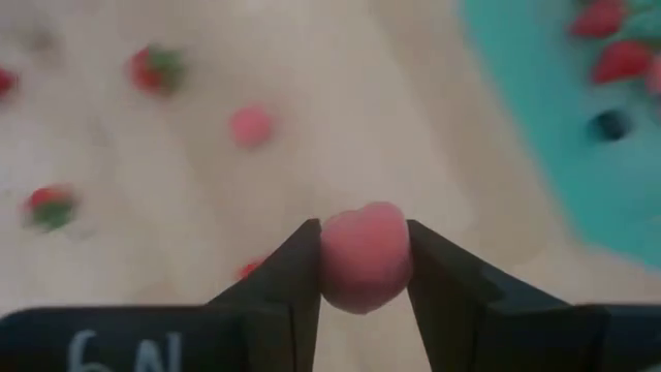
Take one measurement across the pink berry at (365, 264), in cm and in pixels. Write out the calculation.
Actual span ≈ 2.8 cm
Edge pixels: (359, 209), (371, 310)
Apparent span = √((371 - 359)² + (310 - 209)²) = 102 px
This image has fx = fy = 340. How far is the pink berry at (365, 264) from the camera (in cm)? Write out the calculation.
Distance = focal length × actual span / apparent span = 340 × 2.8 / 102 = 9.3 cm
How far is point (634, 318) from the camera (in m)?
0.035
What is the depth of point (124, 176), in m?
0.263
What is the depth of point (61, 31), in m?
0.269
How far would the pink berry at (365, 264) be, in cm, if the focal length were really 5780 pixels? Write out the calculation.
Distance = focal length × actual span / apparent span = 5780 × 2.8 / 102 = 158.7 cm
